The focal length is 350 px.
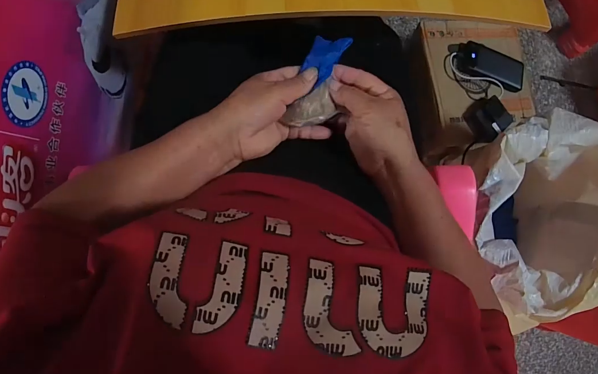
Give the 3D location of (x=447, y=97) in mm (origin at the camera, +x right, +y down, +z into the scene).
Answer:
(326, -187, 699)

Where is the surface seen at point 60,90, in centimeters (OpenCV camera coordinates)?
(-35.4, -14.3, 42.6)

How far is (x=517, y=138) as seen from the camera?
1.518 ft

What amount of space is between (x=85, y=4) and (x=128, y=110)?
0.770 feet

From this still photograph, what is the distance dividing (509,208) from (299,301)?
0.881 metres

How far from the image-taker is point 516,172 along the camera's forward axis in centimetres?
45.4

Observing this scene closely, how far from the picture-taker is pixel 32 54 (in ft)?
1.164

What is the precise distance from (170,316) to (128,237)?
0.199ft

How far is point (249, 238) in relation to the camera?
19.9 cm

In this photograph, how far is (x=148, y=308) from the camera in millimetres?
153

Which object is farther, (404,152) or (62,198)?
(404,152)

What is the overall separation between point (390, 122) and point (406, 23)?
718mm

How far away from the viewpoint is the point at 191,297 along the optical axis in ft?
0.534

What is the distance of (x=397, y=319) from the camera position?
0.187 metres

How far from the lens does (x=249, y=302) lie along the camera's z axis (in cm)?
17.4

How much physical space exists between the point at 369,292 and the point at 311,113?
0.185 m

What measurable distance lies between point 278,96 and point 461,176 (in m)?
0.213

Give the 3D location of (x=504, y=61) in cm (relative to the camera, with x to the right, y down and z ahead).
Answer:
(48.6, -27.5, 67.9)

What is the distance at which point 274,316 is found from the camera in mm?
175
